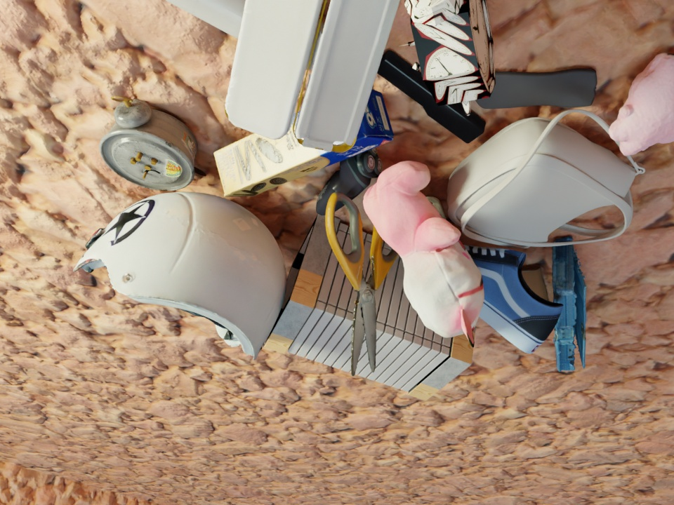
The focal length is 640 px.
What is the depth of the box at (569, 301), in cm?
91.3
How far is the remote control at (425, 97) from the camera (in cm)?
67.2
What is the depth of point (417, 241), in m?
0.687
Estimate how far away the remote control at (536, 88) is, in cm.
65.3
